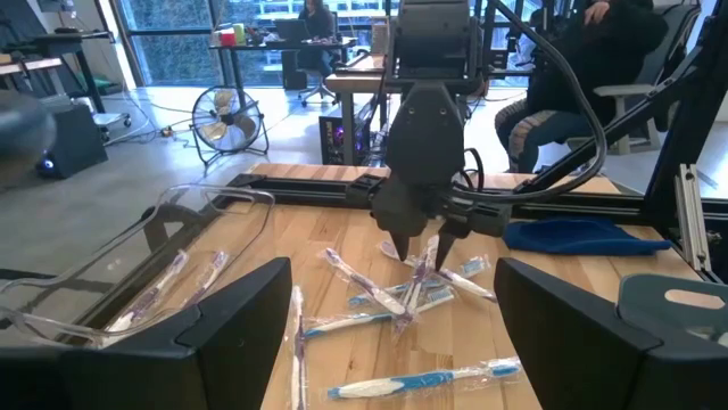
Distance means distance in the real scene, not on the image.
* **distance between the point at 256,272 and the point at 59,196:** 3.64 m
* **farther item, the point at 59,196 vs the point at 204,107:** the point at 204,107
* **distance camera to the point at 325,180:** 0.74 m
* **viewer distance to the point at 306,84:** 4.45 m
